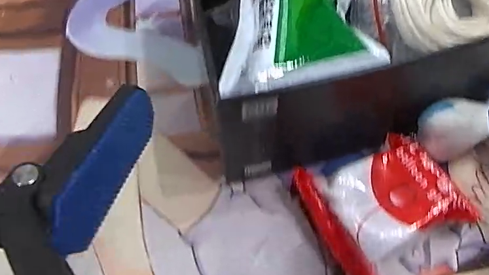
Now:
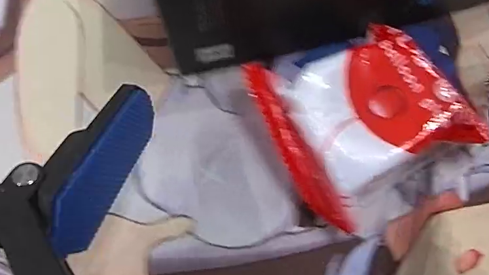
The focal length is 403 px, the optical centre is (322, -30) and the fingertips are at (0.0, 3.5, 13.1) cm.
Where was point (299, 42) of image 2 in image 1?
[326, 152]
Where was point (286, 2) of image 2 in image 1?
[318, 131]
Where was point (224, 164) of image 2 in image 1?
[268, 251]
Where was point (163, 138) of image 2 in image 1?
[219, 233]
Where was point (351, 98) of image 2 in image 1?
[375, 193]
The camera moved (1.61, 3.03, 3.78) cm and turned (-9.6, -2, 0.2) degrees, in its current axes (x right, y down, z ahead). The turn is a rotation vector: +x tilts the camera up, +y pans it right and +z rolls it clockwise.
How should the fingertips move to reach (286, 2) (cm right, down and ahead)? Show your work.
Match in image 1: (318, 131)
Lens distortion: too large to triangulate
Estimated depth: about 13.1 cm
Right of the camera = (x - centre x) * depth / focal length = (286 - 322) * 13.1 / 403 = -1.2 cm
Down from the camera = (y - centre y) * depth / focal length = (2 - (-30)) * 13.1 / 403 = 1.0 cm
From the fingertips = (right, down, depth) - fingertips = (-1.2, 1.0, 13.1) - (0.0, 3.5, 13.1) = (-1.2, -2.5, 0.0) cm
If I closed now, would that point be between the fingertips? no
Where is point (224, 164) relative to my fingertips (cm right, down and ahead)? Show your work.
Match in image 1: (268, 251)
Lens distortion: significant, but it mostly cancels in the depth
With the camera's turn undone = (268, 251) rotated by (9.6, 2, -0.2) degrees = (287, 160)
Disparity in x = 287 - 224 = 63 px
Pixels from centre = 287 - 322 = -35 px
Depth = (focal length * move right - pixels from centre * move ahead) / disparity = (403 * 1.61 - (-35) * 3.78) / 63 = (648.83 - (-132.3)) / 63 = 781.13 / 63 = 12.4 cm
Right of the camera: about -3.4 cm
Down from the camera: about 6.6 cm
From the fingertips = (right, down, depth) - fingertips = (-3.4, 6.6, 12.4) - (0.0, 3.5, 13.1) = (-3.4, 3.1, -0.7) cm
If I closed now, would that point be between the fingertips? no
